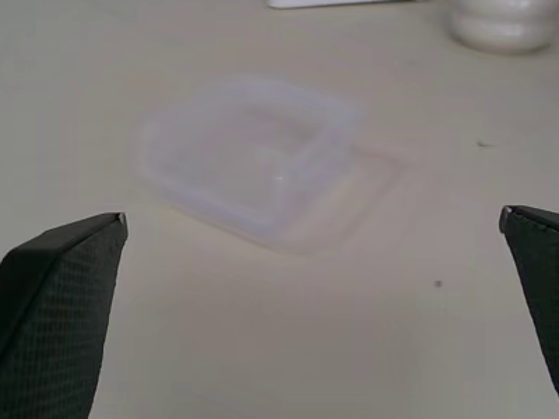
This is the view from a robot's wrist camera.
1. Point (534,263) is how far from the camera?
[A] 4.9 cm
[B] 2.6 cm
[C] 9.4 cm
[C]
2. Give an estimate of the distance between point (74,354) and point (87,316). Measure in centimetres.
0.7 cm.
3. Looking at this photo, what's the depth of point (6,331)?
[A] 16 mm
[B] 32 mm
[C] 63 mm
[C]
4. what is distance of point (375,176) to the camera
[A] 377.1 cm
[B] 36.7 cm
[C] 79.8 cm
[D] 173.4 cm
[B]
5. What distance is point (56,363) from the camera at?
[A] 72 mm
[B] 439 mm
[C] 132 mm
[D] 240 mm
[A]
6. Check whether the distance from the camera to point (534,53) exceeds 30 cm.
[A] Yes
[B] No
[A]
